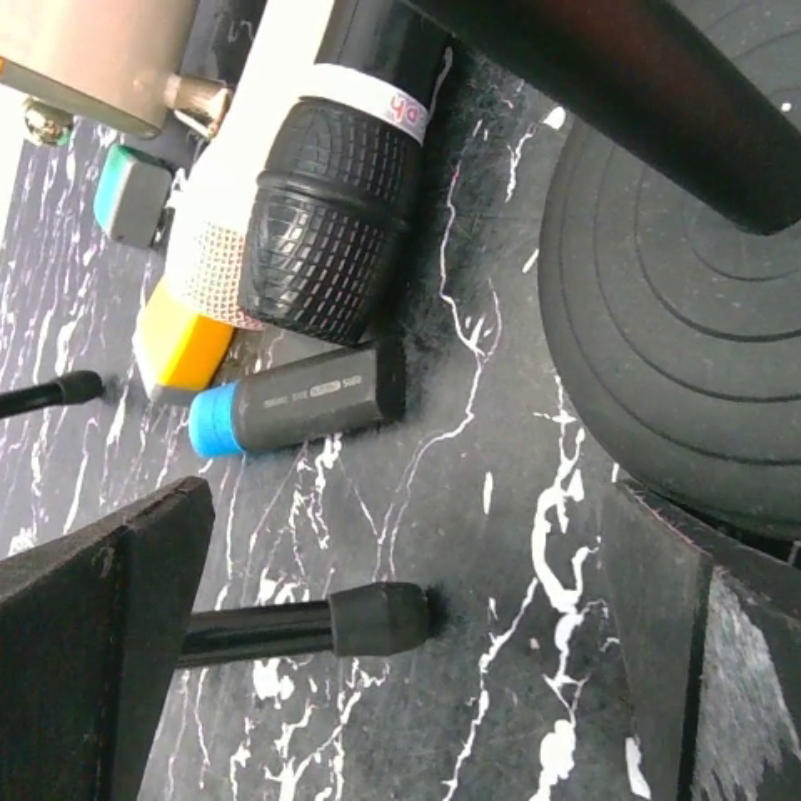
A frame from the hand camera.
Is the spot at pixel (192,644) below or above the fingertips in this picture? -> The spot at pixel (192,644) appears below the fingertips in the picture.
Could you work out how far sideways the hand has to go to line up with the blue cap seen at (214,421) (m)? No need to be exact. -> That's 0.07 metres to the left.
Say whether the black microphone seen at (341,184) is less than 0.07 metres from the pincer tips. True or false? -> false
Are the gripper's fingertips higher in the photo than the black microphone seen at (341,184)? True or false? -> False.
